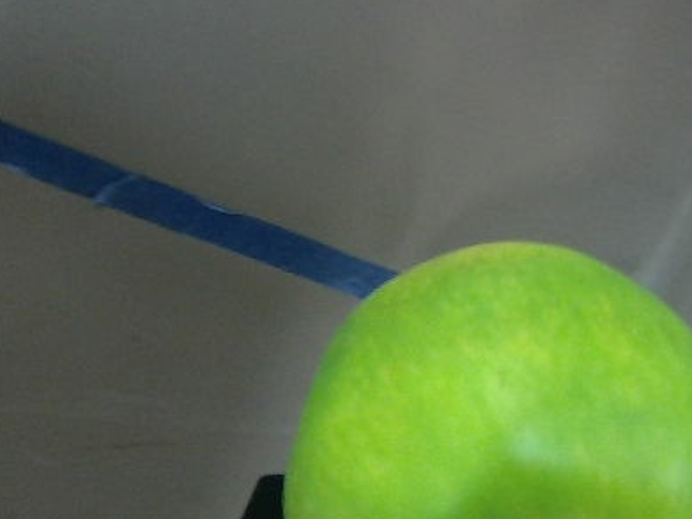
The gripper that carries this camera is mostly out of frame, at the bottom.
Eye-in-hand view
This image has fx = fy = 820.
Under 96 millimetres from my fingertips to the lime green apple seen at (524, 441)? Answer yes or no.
yes

